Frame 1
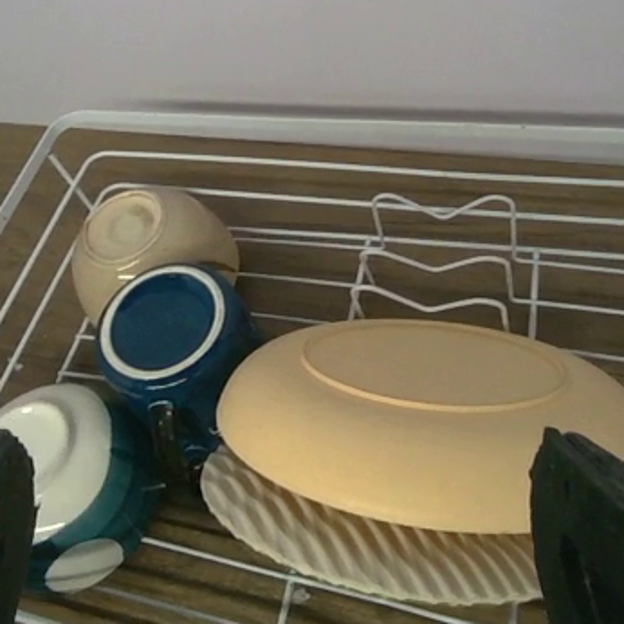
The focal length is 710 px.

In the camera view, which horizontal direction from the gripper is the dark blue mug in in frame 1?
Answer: Left
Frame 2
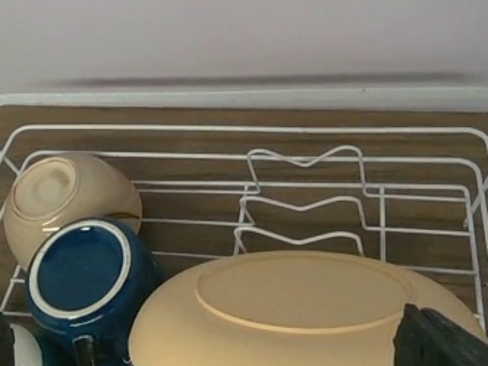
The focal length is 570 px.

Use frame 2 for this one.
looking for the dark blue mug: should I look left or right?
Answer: Left
